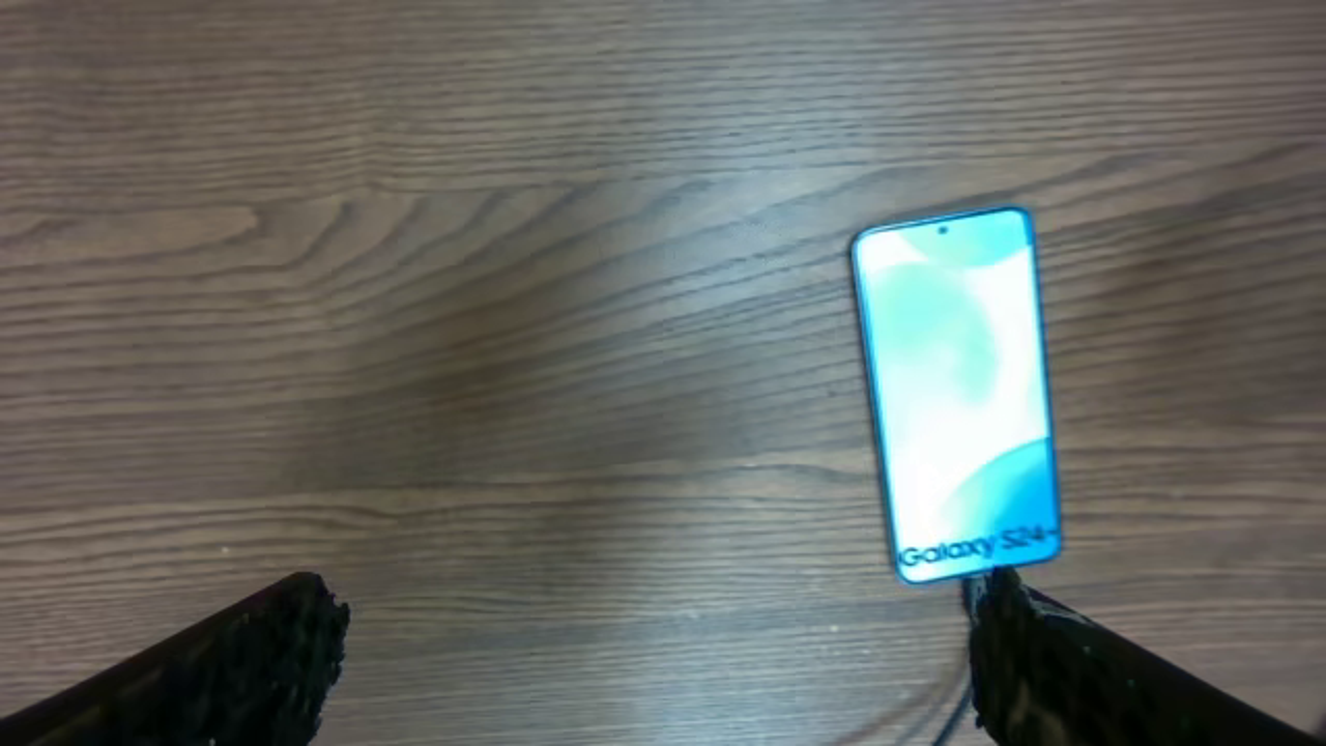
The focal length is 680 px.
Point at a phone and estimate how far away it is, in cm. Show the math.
Location: (945, 268)
Endpoints: (939, 218), (986, 567)
Apparent span = √((986 - 939)² + (567 - 218)²) = 352 px
True span ≈ 15.5 cm
Depth = focal length · true span / apparent span = 680 · 15.5 / 352 = 29.9 cm
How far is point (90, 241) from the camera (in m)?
0.27
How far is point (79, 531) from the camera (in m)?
0.29
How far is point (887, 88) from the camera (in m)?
0.28
